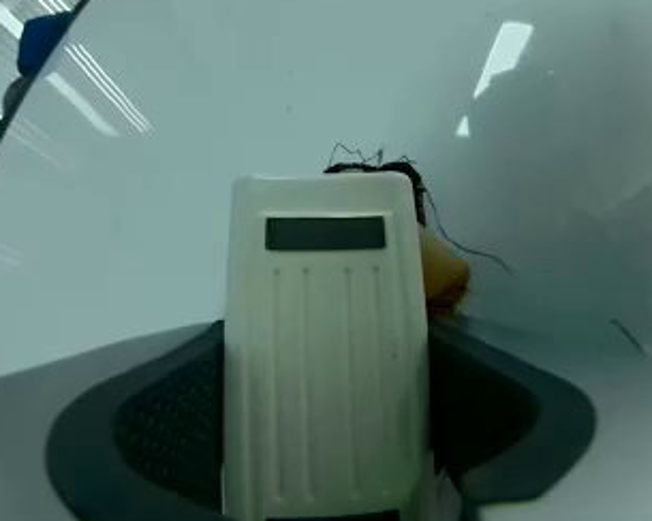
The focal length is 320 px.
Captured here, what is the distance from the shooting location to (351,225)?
85mm

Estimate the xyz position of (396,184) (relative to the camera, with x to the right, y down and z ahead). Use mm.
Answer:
(20, -21, 89)

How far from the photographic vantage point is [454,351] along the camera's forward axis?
7.7cm

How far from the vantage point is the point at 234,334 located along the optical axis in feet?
0.27

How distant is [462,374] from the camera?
0.08m

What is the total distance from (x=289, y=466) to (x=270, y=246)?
0.06 metres

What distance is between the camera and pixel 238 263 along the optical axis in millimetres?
82

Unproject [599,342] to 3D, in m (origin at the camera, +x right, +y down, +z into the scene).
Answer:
(0.105, 0.038, 0.109)

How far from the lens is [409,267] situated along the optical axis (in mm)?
85

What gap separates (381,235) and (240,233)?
3.7cm

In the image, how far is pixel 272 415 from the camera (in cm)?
8.0

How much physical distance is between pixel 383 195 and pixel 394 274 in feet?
0.07

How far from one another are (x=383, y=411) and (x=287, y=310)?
3.5 centimetres

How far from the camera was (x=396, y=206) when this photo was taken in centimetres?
8.7

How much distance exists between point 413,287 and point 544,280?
0.234ft

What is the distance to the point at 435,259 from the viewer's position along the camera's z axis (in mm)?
106

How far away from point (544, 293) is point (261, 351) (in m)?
0.11

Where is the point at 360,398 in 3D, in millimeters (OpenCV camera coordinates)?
(8, 34, 81)
